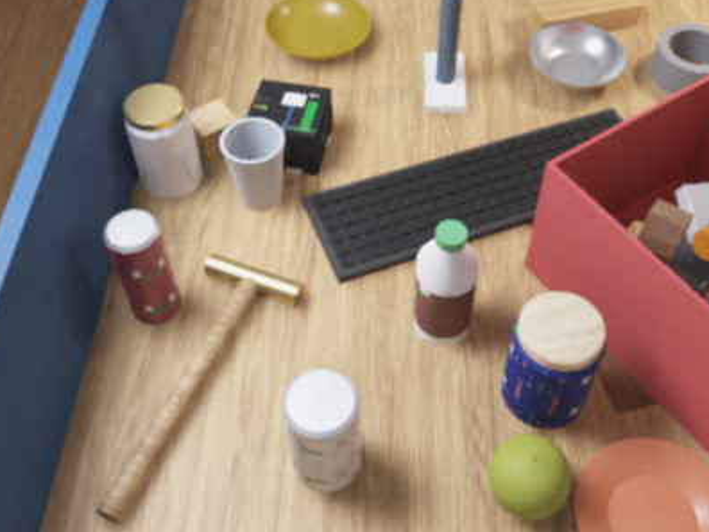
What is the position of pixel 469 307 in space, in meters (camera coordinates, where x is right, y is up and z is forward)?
(0.119, -0.042, 0.888)

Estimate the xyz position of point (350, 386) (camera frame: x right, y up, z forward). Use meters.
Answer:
(-0.003, -0.104, 0.762)

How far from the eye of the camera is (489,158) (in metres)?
1.070

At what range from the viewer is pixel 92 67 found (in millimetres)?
906

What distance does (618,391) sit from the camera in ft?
2.914

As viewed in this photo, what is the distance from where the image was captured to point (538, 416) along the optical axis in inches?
33.13

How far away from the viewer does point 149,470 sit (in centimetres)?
83.5

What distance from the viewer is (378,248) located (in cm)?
98.5

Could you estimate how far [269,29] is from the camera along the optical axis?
1210 mm

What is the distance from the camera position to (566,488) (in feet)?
2.546
